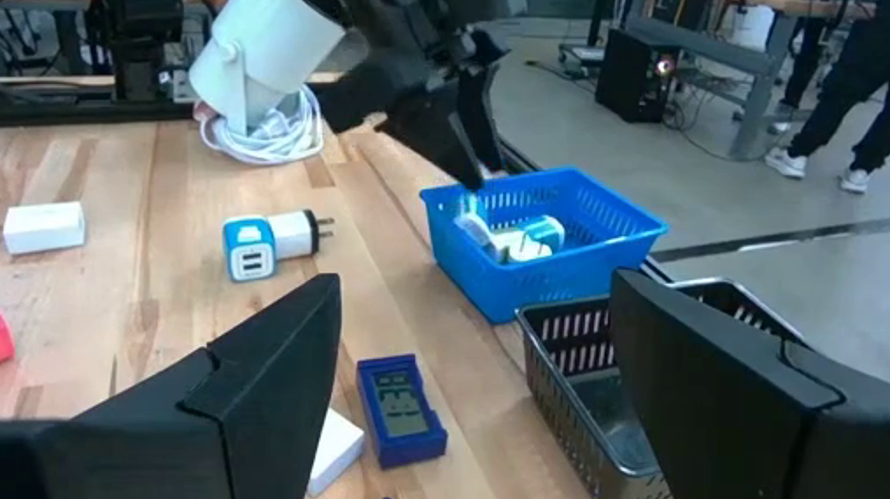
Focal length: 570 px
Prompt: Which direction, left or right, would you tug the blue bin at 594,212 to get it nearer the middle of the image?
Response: left

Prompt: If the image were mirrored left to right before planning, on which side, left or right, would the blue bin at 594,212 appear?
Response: left

